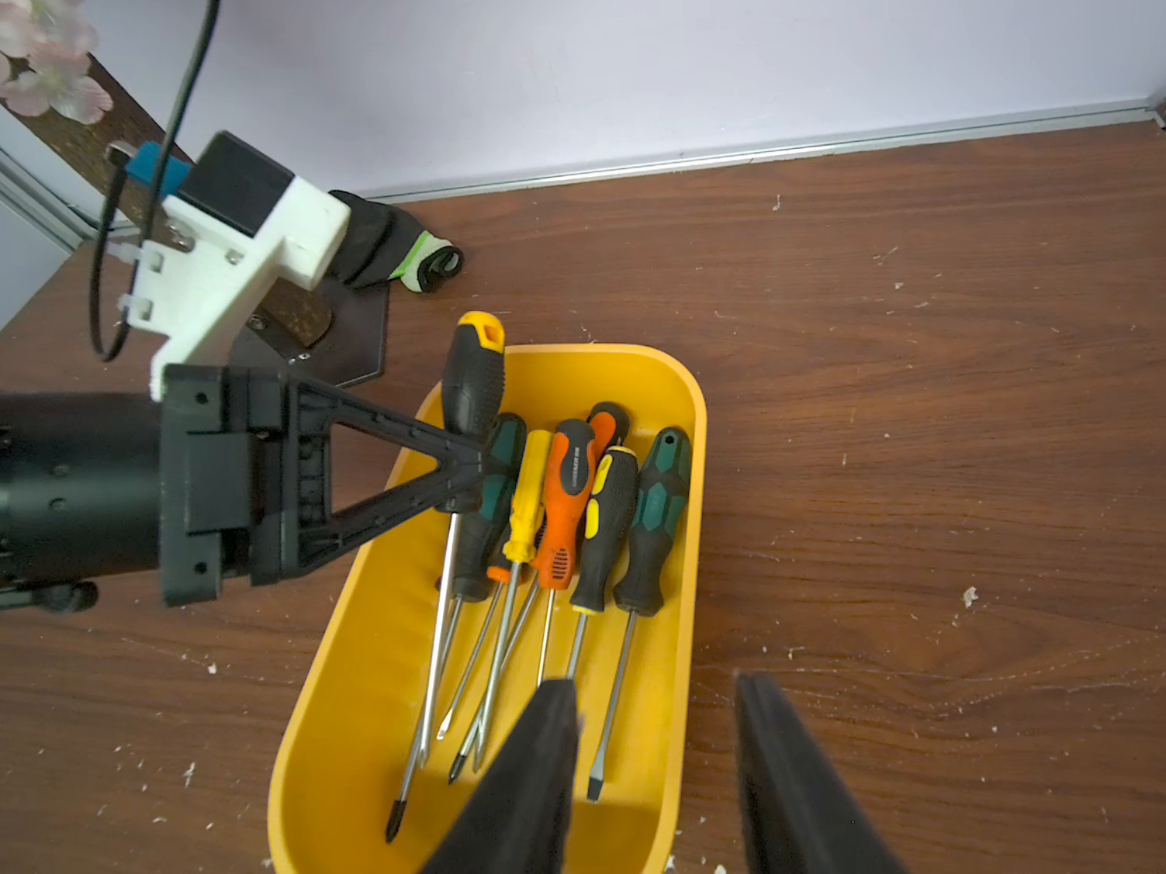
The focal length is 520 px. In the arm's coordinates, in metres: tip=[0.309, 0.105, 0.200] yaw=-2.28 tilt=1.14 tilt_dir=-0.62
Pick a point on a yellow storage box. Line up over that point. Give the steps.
Yellow storage box: pixel (347, 740)
Where the gripper would land: (710, 793)
Gap right in the image: about -0.163 m
Gap up in the image: about 0.017 m
Image right, in the arm's axes = (cos(yaw), sin(yaw)) = (cos(-2.28), sin(-2.28)) = (-0.651, -0.759)
Image up, in the arm's axes = (-sin(yaw), cos(yaw)) = (0.759, -0.651)
Move = gap right * image right + gap up * image up = -0.163 * (-0.651, -0.759) + 0.017 * (0.759, -0.651) = (0.119, 0.113) m
New position = tip + move = (0.309, 0.105) + (0.119, 0.113) = (0.428, 0.218) m
Length of the move = sqrt(0.119^2 + 0.113^2) = 0.164 m
Already lined up (within 0.02 m)? 0.164 >= 0.02, so no
